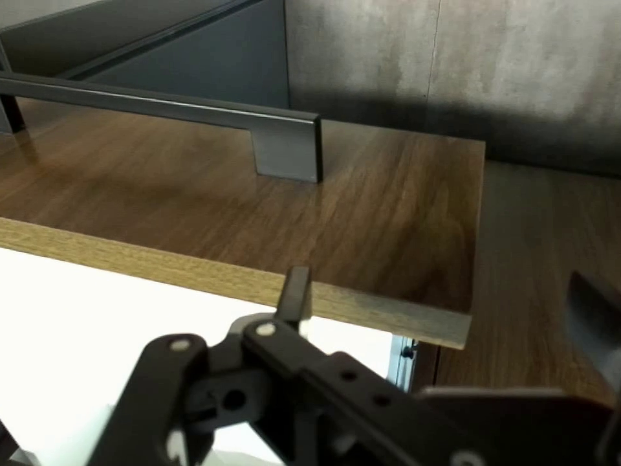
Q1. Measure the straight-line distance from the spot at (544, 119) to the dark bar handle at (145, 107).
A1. 831 mm

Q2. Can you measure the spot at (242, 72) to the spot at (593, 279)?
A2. 722 mm

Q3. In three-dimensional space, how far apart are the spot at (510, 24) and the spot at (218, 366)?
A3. 872 mm

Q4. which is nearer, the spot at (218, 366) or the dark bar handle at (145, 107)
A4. the spot at (218, 366)

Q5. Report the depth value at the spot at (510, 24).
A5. 799 mm

